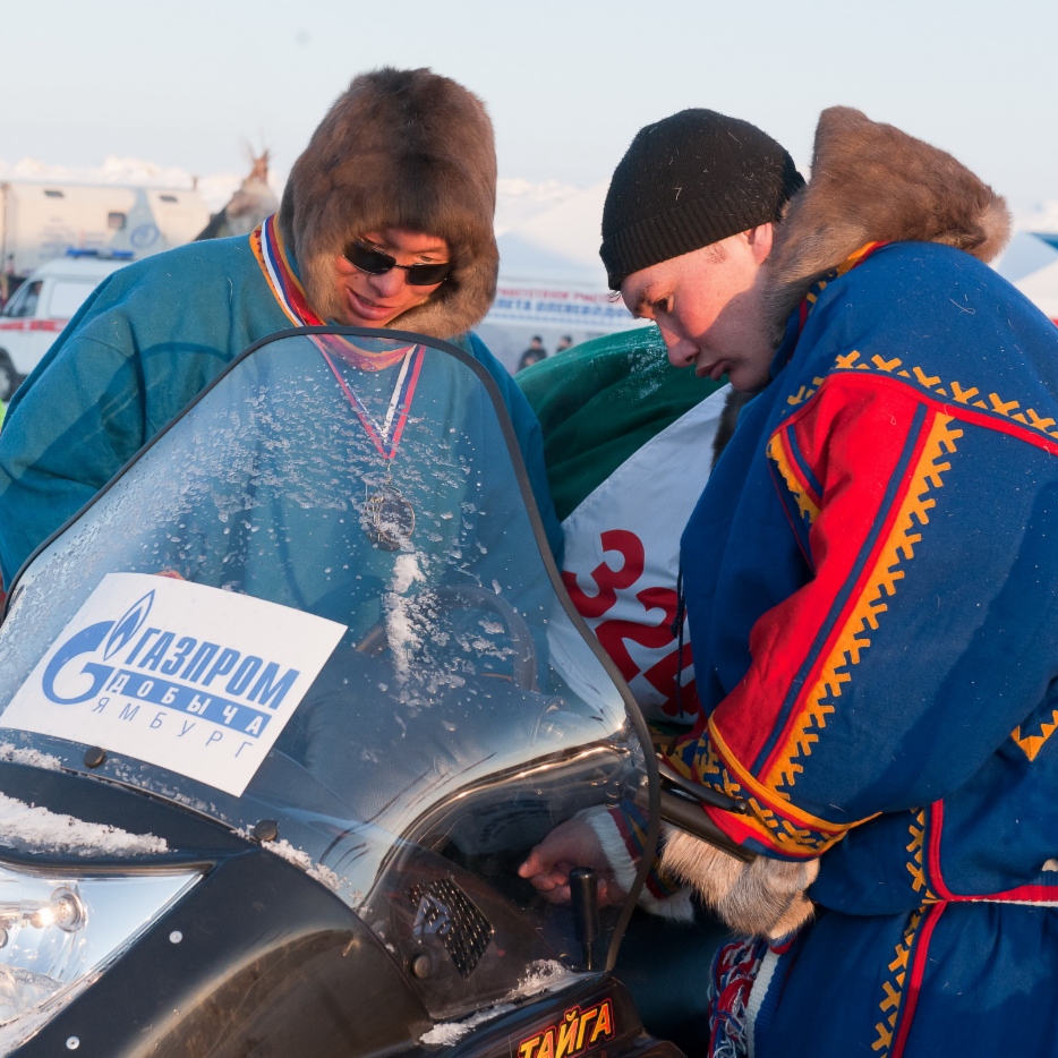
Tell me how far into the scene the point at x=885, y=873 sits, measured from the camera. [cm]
About 204.3 cm.

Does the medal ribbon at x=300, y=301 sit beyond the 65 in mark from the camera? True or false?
True.

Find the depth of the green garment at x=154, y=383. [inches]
About 101.2 in.

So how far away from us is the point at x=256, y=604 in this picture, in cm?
About 192.9 cm.

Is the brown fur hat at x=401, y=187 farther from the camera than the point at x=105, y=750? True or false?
True.

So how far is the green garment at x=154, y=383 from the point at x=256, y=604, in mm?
About 716 mm.

